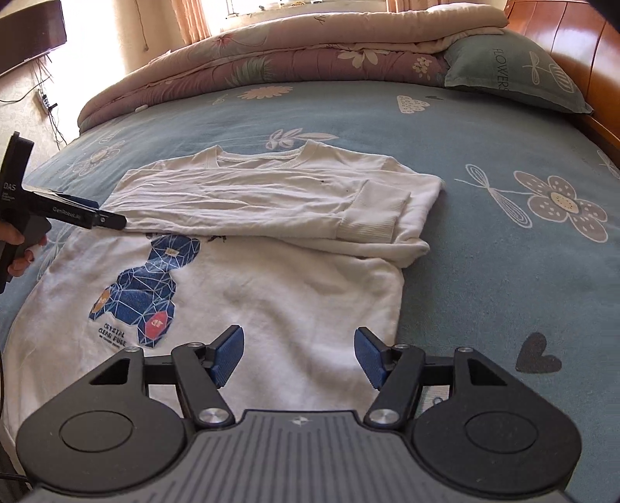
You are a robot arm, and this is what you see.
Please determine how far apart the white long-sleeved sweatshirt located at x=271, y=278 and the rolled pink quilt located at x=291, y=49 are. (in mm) 841
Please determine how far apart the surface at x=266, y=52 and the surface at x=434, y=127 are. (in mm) 643
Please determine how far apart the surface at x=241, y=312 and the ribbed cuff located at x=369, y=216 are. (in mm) 128
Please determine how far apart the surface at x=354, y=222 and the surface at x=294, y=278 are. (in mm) 66
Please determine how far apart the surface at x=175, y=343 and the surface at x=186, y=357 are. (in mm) 129
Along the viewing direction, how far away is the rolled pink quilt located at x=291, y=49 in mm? 714
